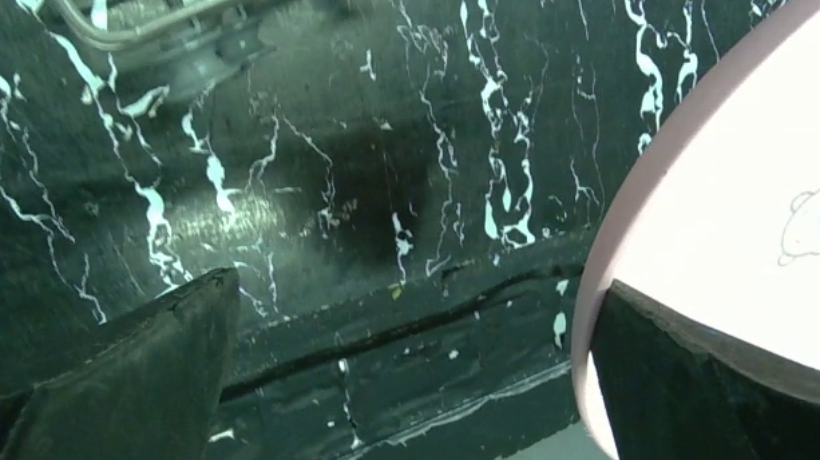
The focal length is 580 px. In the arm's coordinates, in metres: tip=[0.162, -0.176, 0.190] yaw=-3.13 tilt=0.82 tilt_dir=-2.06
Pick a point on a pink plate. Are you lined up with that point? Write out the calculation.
Pink plate: at (800, 223)
Going straight down, the gripper lands at: (260, 194)
Error right in the image ~ 0.117 m
Error up in the image ~ 0.011 m, after correcting for the viewing angle (in raw pixels, the point is below the landing spot)
Image right, in the arm's axes = (cos(yaw), sin(yaw)) = (cos(-3.13), sin(-3.13)) = (-1.000, -0.012)
Image up, in the arm's axes = (-sin(yaw), cos(yaw)) = (0.012, -1.000)
Move = error right * image right + error up * image up = 0.117 * (-1.000, -0.012) + 0.011 * (0.012, -1.000) = (-0.117, -0.012) m
Goal = tip + move = (0.162, -0.176) + (-0.117, -0.012) = (0.045, -0.188) m
Length of the move = sqrt((-0.117)**2 + (-0.012)**2) = 0.118 m
Lined up (within 0.02 m)? 0.118 >= 0.02, so no
